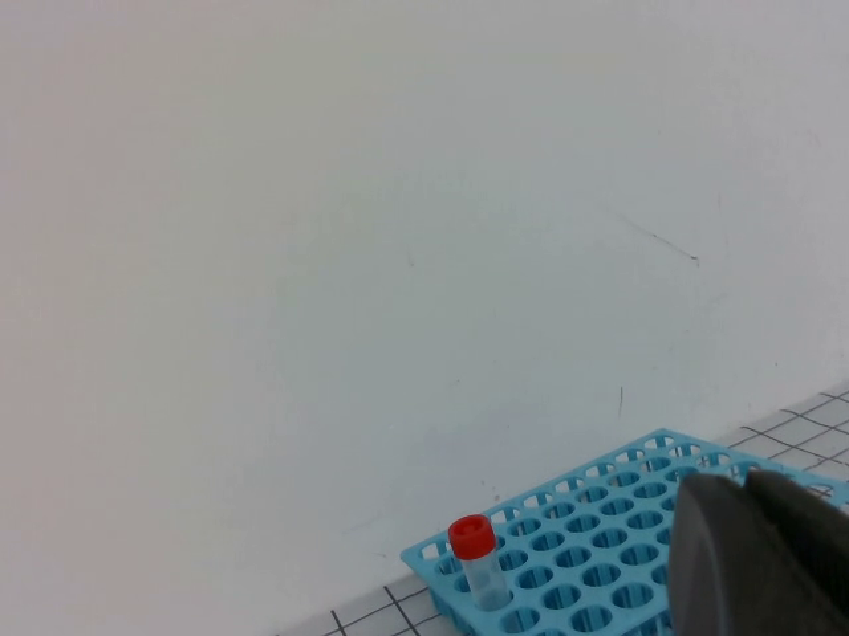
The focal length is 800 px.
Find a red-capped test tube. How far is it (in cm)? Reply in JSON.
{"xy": [470, 533], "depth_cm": 53.5}
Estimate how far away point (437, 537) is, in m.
0.655
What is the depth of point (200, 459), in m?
0.618
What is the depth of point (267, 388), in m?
0.630
